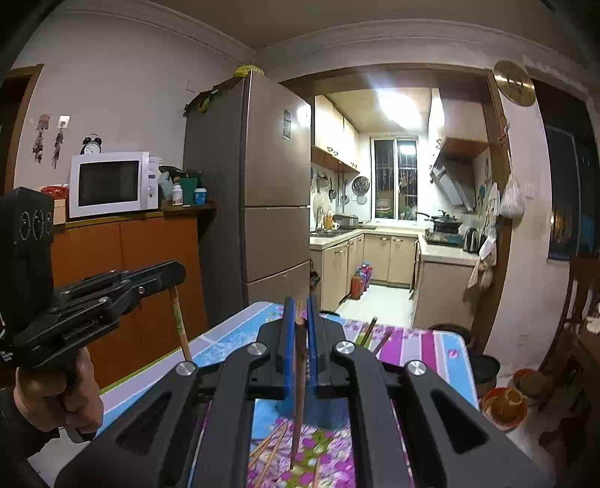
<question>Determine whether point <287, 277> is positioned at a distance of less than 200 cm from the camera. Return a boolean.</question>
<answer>true</answer>
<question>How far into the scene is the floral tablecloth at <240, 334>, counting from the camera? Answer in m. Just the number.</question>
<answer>0.656</answer>
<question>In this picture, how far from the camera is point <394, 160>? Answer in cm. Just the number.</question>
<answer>324.1</answer>
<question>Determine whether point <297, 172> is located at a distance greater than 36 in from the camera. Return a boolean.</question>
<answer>true</answer>
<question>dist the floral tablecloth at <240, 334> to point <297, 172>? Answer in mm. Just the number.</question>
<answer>951</answer>
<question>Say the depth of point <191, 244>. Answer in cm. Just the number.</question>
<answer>102.7</answer>
